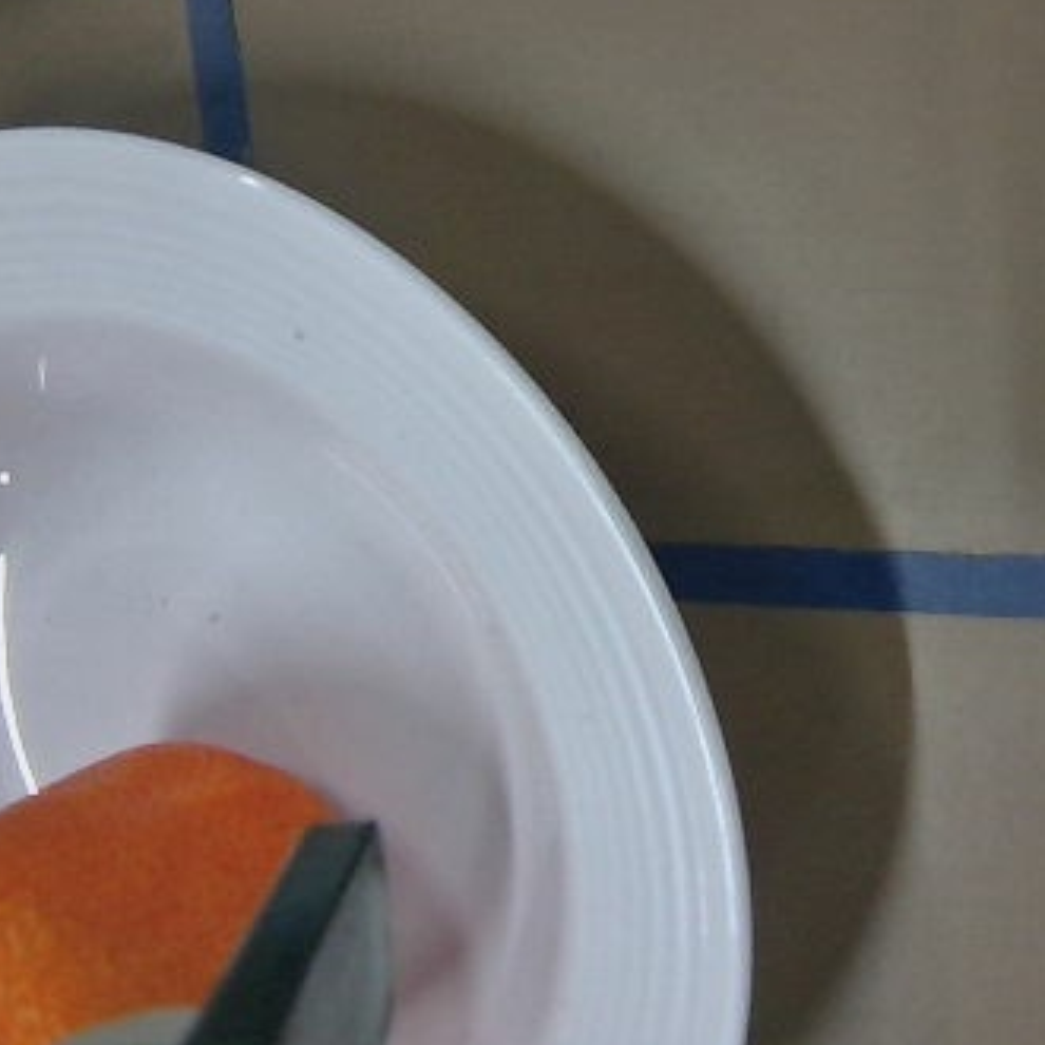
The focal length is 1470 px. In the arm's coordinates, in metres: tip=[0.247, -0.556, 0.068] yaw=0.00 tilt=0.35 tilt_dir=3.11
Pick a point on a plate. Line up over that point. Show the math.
Plate: at (99, 454)
Spot straight below the gripper: (950, 647)
Offset right in the picture ≈ -0.149 m
Offset up in the picture ≈ 0.026 m
Picture right, in the arm's axes = (cos(yaw), sin(yaw)) = (cos(0.00), sin(0.00)) = (1.000, 0.000)
Picture up, in the arm's axes = (-sin(yaw), cos(yaw)) = (0.000, 1.000)
Move = offset right × picture right + offset up × picture up = -0.149 × (1.000, 0.000) + 0.026 × (0.000, 1.000) = (-0.149, 0.026) m
New position = tip + move = (0.247, -0.556) + (-0.149, 0.026) = (0.098, -0.530) m
Distance to move = √((-0.149)² + 0.026²) = 0.151 m
Lined up to begin with (within 0.02 m)? 0.151 ≥ 0.02, so no
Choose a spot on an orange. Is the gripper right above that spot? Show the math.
Orange: at (99, 900)
Spot straight below the gripper: (950, 647)
Offset right in the picture ≈ -0.114 m
Offset up in the picture ≈ -0.031 m
Picture right, in the arm's axes = (cos(yaw), sin(yaw)) = (cos(0.00), sin(0.00)) = (1.000, 0.000)
Picture up, in the arm's axes = (-sin(yaw), cos(yaw)) = (0.000, 1.000)
Move = offset right × picture right + offset up × picture up = -0.114 × (1.000, 0.000) + (-0.031) × (0.000, 1.000) = (-0.114, -0.031) m
New position = tip + move = (0.247, -0.556) + (-0.114, -0.031) = (0.133, -0.587) m
Distance to move = √((-0.114)² + (-0.031)²) = 0.118 m
Lined up (within 0.02 m)? 0.118 ≥ 0.02, so no
